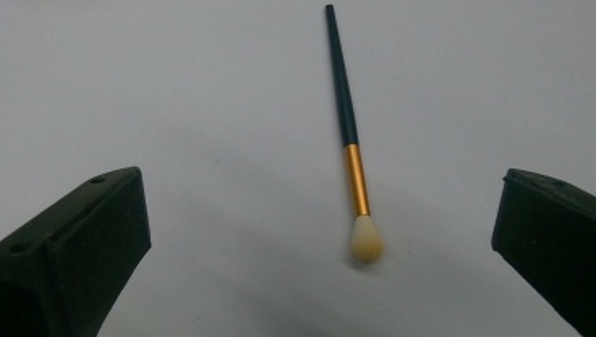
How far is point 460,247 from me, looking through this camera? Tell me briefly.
Close to 155 mm.
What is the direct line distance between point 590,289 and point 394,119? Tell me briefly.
Around 127 mm.
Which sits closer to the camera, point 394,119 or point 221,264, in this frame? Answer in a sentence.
That's point 221,264.
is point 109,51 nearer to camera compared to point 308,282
Nope
